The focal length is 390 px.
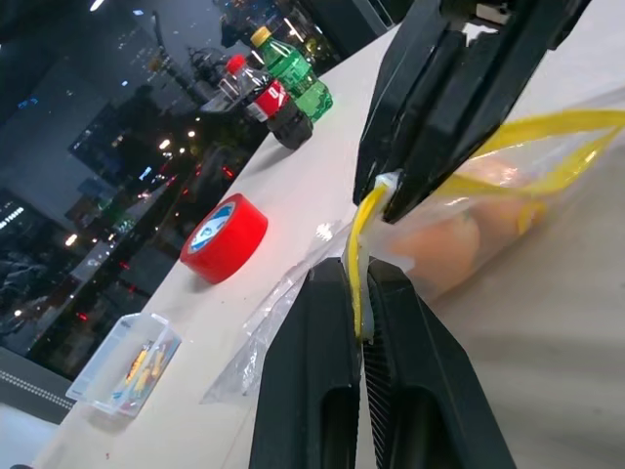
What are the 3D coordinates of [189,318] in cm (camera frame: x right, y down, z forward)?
(-14.0, 9.2, 43.8)

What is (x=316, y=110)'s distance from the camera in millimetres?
602

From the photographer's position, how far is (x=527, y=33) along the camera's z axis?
0.088 metres

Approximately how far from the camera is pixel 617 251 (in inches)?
6.06

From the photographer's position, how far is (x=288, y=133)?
56.5 centimetres

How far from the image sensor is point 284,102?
1.779 ft

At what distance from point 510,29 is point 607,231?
0.118 meters

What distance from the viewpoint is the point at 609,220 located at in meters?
0.164

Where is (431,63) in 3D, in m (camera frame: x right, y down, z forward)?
(0.031, -0.045, 0.098)

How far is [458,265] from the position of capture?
174 mm

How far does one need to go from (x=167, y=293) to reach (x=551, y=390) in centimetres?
51.2

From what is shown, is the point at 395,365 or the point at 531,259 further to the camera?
the point at 531,259

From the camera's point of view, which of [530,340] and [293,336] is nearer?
[293,336]

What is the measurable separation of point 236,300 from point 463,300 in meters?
0.249

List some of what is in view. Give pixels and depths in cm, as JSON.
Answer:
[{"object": "orange snack", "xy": [455, 245], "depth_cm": 16.2}]

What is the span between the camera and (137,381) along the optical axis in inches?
14.73

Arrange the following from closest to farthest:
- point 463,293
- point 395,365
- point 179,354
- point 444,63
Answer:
point 395,365, point 444,63, point 463,293, point 179,354

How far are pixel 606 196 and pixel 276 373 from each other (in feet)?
0.593
